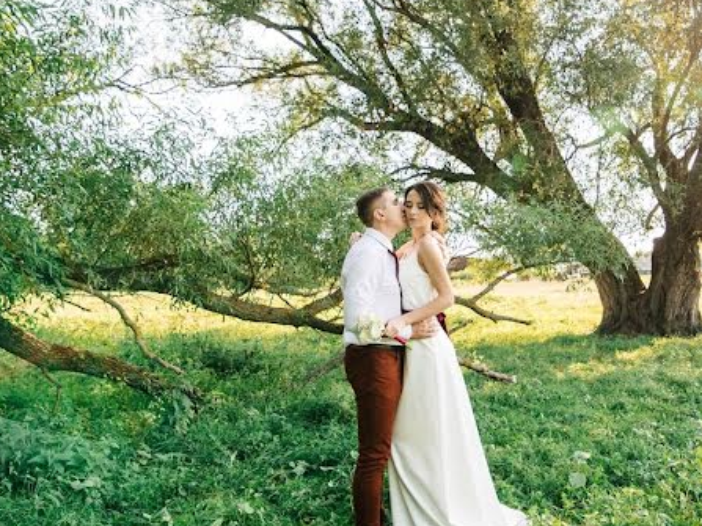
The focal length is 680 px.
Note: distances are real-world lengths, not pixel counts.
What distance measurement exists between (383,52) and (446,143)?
2518 millimetres

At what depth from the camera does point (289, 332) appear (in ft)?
60.4

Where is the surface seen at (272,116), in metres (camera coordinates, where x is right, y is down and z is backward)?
(-1.68, -3.20, -14.86)

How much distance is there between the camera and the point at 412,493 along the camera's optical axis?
5034 mm

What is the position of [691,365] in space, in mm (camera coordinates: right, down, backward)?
(6092, 1815, -11884)

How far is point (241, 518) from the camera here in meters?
5.54

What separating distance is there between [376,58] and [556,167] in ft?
14.8

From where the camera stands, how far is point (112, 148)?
256 inches

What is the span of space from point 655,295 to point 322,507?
13244 millimetres

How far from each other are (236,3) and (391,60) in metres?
3.54

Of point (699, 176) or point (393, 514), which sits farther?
point (699, 176)

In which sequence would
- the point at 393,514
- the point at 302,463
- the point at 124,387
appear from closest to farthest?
the point at 393,514
the point at 302,463
the point at 124,387

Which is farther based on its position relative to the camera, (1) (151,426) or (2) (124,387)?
(2) (124,387)

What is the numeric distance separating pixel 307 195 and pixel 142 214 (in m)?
2.06

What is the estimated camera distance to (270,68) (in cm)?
1604

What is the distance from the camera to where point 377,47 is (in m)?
14.5

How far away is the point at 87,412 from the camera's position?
8642 millimetres

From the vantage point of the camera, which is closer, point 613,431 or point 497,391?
point 613,431

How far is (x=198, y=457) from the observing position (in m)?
7.18

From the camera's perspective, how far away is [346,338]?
16.9 ft

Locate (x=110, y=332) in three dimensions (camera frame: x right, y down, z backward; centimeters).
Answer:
(-501, 140, -1519)

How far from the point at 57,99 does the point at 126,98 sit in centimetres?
106

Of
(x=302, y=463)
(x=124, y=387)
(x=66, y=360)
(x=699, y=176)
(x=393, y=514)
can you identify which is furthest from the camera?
(x=699, y=176)
